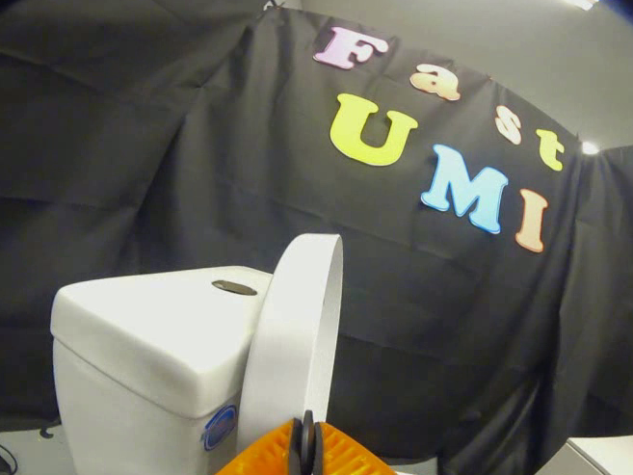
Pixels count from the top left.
| farther target (the surface at (78, 168), the surface at (450, 227)) | the surface at (450, 227) |
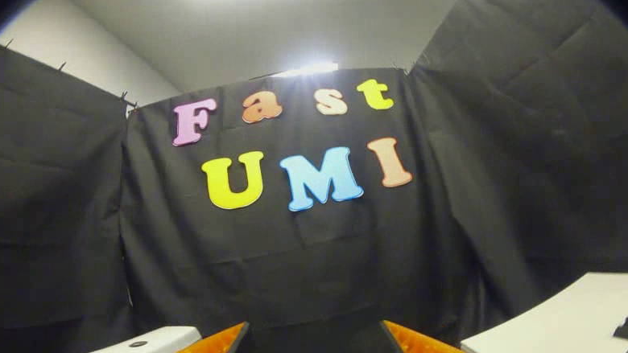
| farther target (the surface at (224, 100), the surface at (299, 22)) | the surface at (299, 22) |
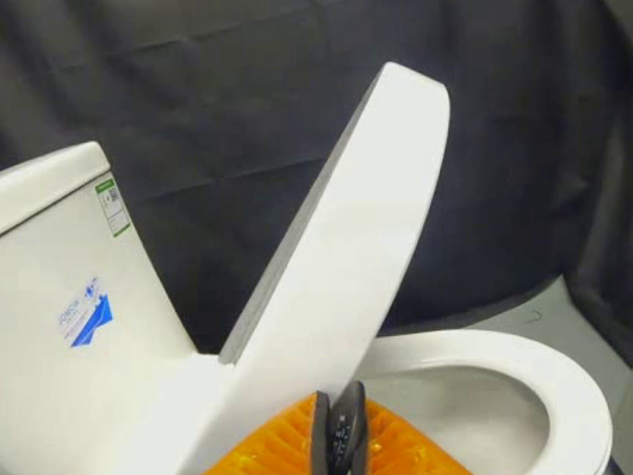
| farther target (the surface at (590, 331), the surface at (48, 199)) | the surface at (590, 331) |
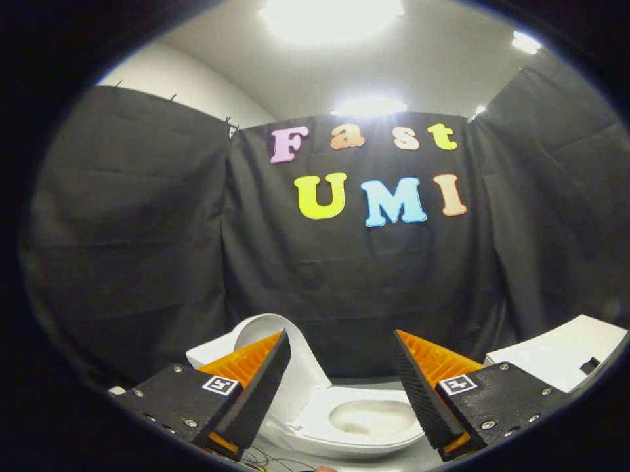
| farther target (the surface at (374, 182), the surface at (245, 106)) | the surface at (245, 106) |
